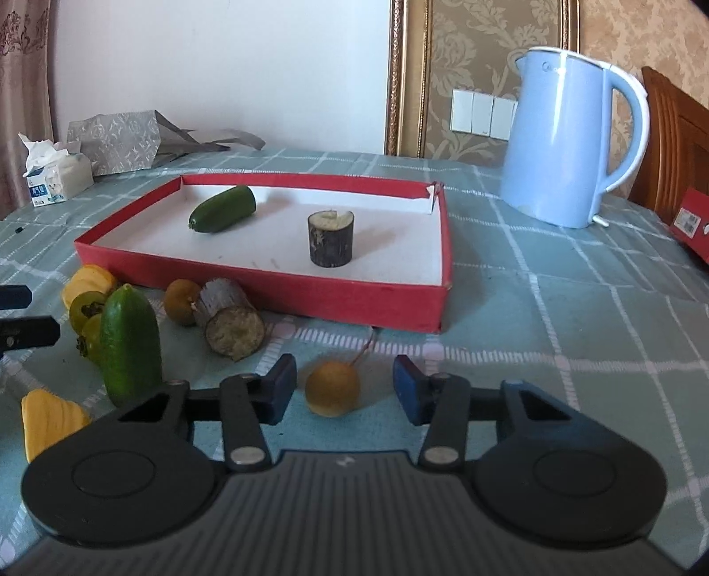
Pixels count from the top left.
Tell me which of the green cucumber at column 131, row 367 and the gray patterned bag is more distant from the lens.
gray patterned bag
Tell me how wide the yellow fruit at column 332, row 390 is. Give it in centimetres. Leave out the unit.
2.5
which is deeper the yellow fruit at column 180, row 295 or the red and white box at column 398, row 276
red and white box
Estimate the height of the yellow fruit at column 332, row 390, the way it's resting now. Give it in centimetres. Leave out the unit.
2.4
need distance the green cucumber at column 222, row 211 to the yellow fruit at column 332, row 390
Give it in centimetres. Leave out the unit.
22.2
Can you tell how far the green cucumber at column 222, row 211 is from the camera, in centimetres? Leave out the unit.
29.5
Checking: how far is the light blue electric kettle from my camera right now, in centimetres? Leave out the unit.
33.8
